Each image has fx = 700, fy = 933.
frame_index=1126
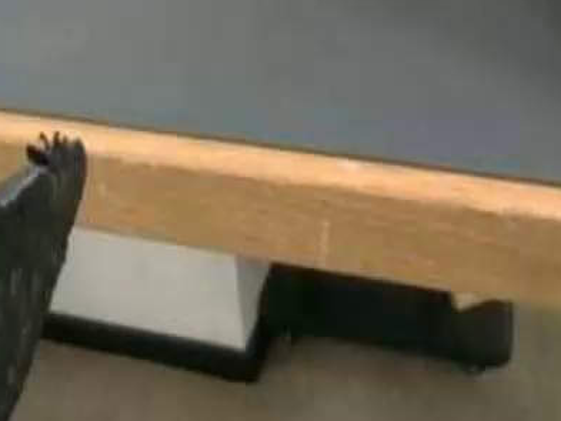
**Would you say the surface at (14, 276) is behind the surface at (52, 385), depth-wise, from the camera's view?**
Nope.

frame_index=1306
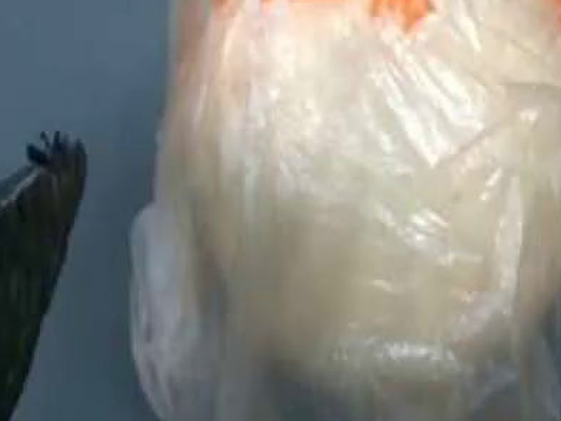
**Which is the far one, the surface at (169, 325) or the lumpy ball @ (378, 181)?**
surface at (169, 325)

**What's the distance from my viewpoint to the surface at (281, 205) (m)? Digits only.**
0.09

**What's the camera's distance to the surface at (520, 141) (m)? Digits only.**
0.09

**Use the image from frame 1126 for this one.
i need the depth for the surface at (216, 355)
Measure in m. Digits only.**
1.22

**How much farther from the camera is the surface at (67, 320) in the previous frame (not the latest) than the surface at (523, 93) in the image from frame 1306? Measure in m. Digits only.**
1.21

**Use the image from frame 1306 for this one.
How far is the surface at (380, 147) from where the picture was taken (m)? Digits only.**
0.09

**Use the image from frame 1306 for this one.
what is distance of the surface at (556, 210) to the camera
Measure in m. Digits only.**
0.09

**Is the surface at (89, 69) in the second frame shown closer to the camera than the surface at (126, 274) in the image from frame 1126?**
Yep.

